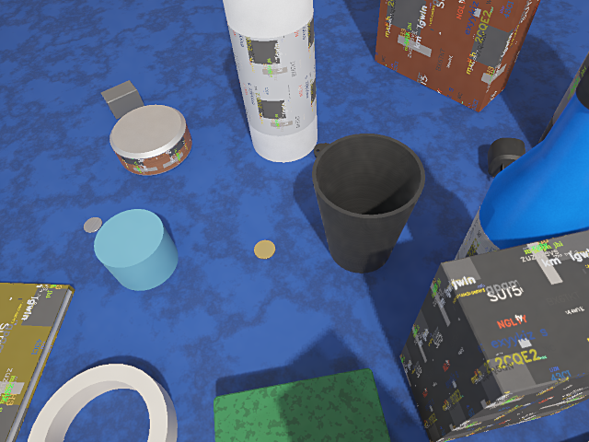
**Question:** How far off is the plug located at (503, 154) from whoever took this picture?
**Answer:** about 41.1 cm

**Question:** How far away does the can located at (151, 139) sit from the point where this was shot?
**Answer:** about 45.7 cm

**Question:** closer one? the cylinder located at (136, 250) / pixel (210, 38)
**Answer:** the cylinder located at (136, 250)

**Question:** Work out how far the cup located at (365, 190) is from the camera's viewpoint.
**Answer:** about 38.3 cm

**Question:** depth from camera for pixel (455, 53)
**Answer:** about 46.9 cm

**Question:** Relative to the camera, is pixel (112, 264) farther off than pixel (462, 131)?
**Answer:** nope

**Question:** Quick one: pixel (124, 84) nearer the lens than pixel (276, 80)?
**Answer:** nope

